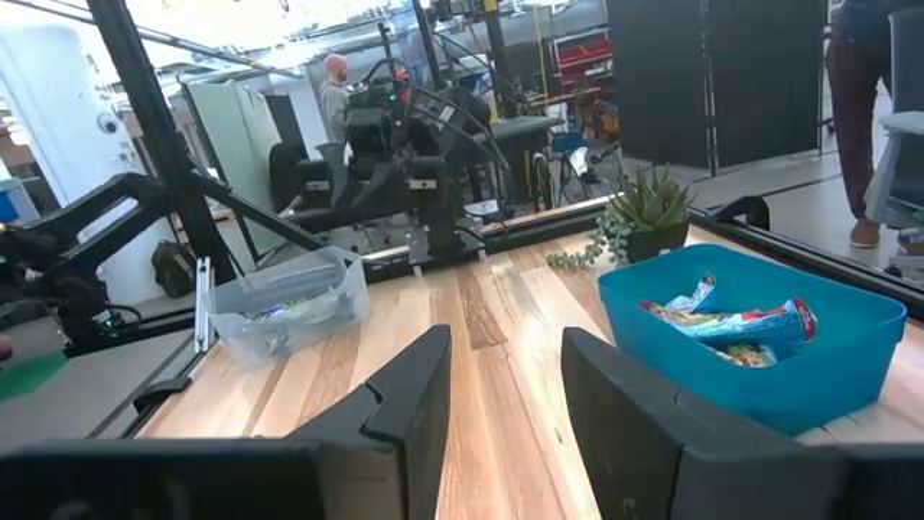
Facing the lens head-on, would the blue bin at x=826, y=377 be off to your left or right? left
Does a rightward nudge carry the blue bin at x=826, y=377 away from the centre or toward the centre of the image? away from the centre
